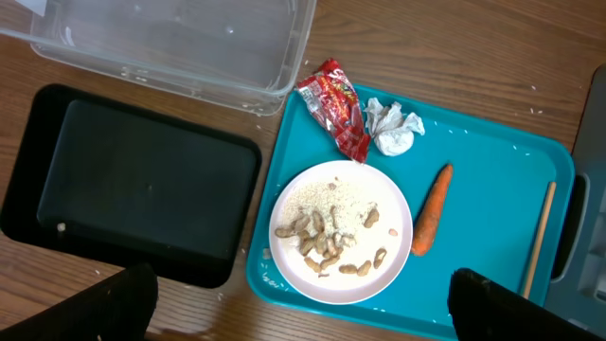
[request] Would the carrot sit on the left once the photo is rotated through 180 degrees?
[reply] yes
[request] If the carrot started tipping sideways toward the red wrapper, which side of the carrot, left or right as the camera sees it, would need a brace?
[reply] left
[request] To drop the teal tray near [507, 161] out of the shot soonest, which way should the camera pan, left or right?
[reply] left
